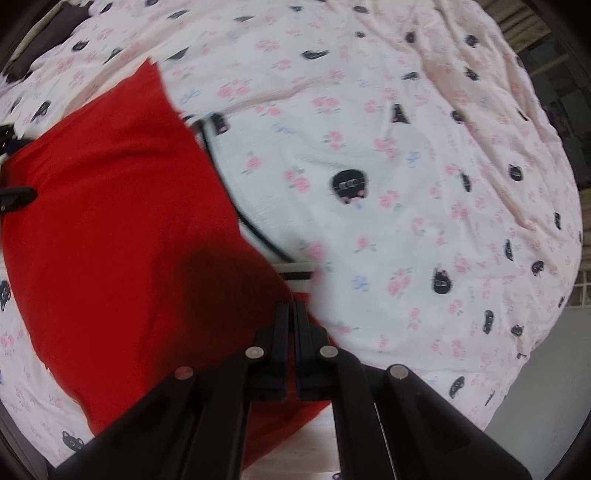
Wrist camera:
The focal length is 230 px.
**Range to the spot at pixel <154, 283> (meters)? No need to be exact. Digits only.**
0.12

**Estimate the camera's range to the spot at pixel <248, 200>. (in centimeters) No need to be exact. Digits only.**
14

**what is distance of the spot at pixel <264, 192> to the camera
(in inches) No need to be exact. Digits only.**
6

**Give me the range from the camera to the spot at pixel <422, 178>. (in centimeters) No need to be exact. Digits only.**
19

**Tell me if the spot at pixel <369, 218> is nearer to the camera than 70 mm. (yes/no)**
no

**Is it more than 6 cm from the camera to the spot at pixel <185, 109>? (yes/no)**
yes

